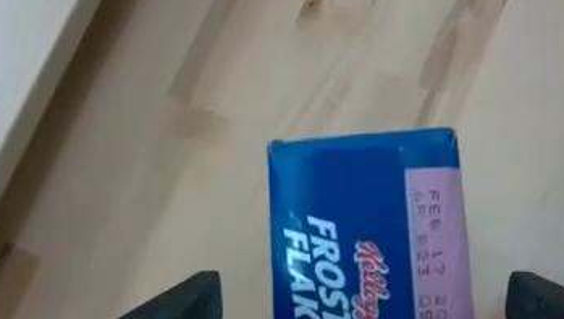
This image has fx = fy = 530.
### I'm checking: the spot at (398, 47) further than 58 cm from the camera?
No

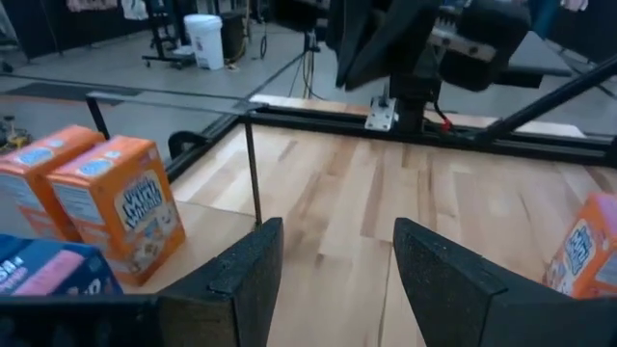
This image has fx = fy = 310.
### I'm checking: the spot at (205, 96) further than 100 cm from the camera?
Yes

